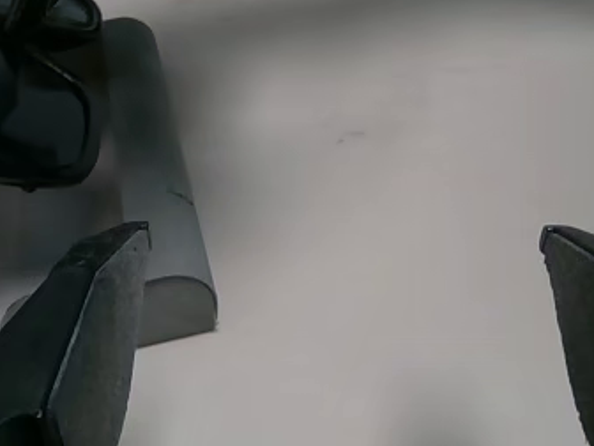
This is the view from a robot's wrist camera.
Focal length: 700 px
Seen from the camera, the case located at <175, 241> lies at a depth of 19.2 centimetres.
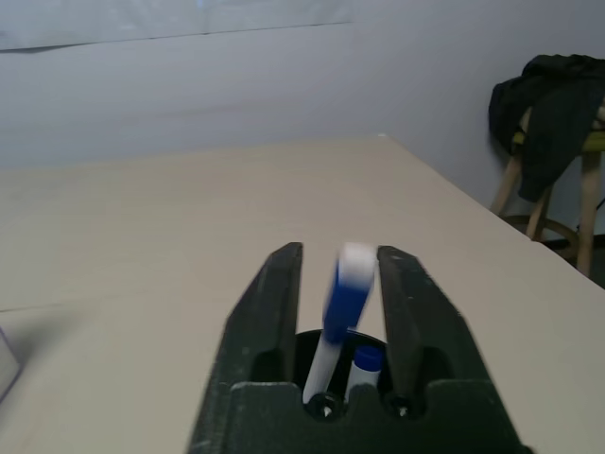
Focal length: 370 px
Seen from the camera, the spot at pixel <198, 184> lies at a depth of 74.9 centimetres.
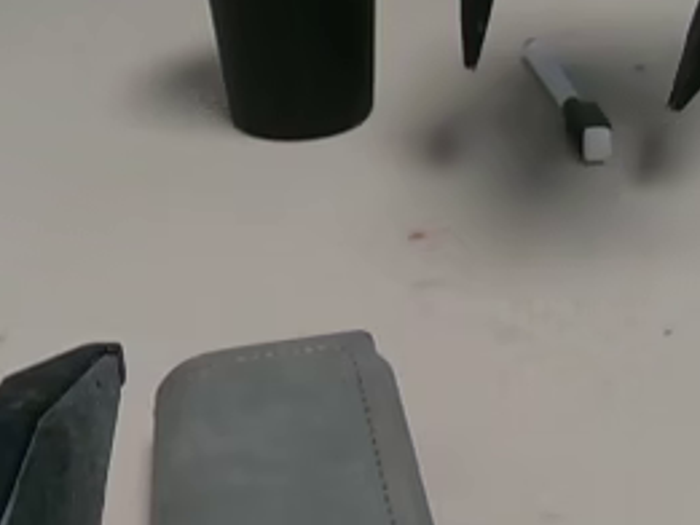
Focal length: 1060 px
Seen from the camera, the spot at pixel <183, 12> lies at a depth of 56.1 centimetres.
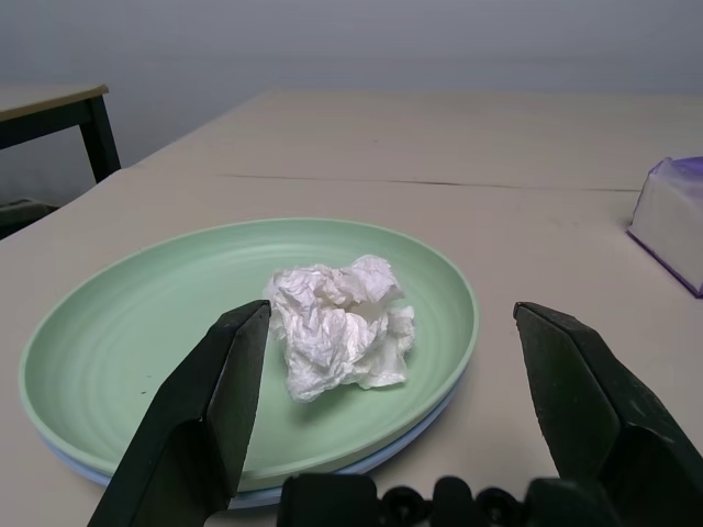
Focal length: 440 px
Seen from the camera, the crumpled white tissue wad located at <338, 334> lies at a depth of 15.3 centimetres.
